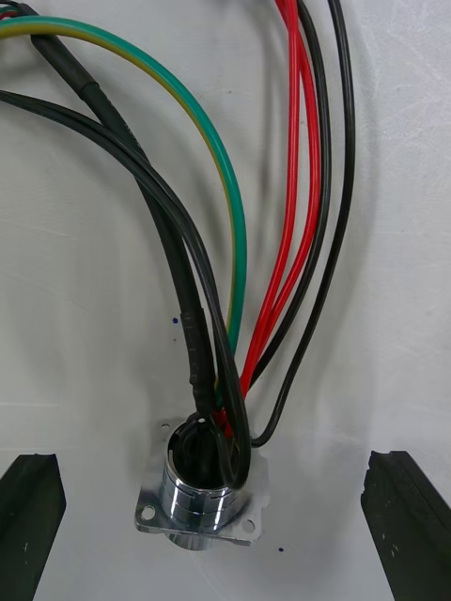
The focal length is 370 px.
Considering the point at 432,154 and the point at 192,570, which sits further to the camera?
the point at 192,570

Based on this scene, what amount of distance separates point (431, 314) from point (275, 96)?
0.072m

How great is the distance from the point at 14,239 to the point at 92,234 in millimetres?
26

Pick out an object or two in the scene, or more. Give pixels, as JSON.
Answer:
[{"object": "wire harness", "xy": [235, 282]}]

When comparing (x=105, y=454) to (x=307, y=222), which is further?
(x=105, y=454)

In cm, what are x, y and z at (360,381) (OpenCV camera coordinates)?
(4.1, 2.5, 10.9)

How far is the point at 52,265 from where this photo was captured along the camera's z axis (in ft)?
0.369

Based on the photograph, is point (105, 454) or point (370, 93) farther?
point (105, 454)

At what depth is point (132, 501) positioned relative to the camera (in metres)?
0.128

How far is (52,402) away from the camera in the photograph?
123 mm

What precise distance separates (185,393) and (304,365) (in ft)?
0.125

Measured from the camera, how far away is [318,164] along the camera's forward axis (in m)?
0.090

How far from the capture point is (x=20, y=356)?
12.1 cm

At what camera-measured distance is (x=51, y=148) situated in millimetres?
104

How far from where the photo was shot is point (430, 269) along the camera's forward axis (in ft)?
0.326

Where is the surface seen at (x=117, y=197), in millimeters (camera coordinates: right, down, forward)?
(-30, -29, 105)

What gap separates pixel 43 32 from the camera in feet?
0.298

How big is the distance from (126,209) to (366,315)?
0.246ft
